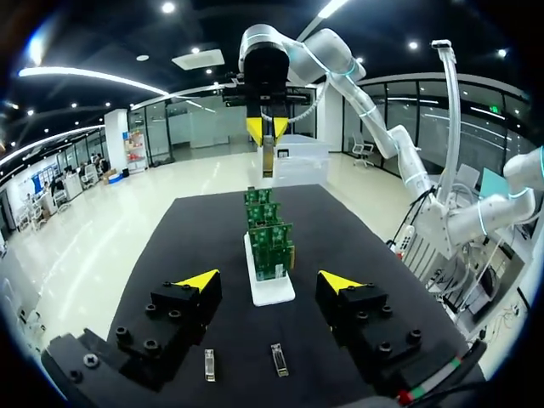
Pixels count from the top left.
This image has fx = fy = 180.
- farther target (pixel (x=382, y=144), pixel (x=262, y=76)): pixel (x=382, y=144)
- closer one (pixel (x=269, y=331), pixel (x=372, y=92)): pixel (x=269, y=331)
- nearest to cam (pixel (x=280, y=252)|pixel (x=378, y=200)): pixel (x=280, y=252)
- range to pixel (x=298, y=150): 2.46 m
